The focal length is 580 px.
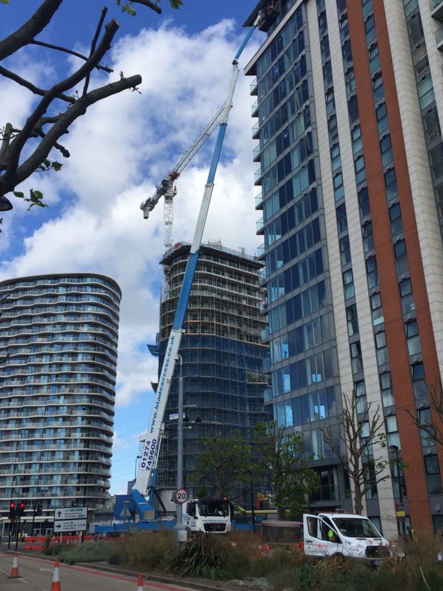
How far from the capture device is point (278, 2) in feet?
192

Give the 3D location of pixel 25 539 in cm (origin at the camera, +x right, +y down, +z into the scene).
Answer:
(-2047, 2552, 6011)

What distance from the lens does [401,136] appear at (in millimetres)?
38722

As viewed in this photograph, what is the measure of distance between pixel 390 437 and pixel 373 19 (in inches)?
1204

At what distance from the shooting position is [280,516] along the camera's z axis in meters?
37.7

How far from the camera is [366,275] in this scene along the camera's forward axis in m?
40.2

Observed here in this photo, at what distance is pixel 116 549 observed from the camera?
23.3m

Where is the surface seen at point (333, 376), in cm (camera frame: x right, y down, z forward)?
(802, 582, 4125)

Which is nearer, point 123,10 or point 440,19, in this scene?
point 123,10

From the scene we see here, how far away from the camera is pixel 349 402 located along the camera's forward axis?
39.1 metres

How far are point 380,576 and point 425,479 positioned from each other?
79.7ft

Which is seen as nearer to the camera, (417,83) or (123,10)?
(123,10)

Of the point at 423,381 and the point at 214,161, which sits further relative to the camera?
the point at 214,161

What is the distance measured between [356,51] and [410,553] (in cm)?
4115

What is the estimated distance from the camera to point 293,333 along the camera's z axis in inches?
1843

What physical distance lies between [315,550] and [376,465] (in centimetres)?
1836

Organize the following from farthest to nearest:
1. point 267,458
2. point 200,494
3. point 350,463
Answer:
point 200,494
point 267,458
point 350,463

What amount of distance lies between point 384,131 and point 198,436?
5203 cm

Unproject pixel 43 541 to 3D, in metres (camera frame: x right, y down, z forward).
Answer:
(-17.19, 23.66, 55.46)

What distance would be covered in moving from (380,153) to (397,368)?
49.5ft

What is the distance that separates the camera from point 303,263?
1853 inches

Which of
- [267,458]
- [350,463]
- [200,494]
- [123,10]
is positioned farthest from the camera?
[200,494]

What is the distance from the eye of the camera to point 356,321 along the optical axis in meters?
40.7
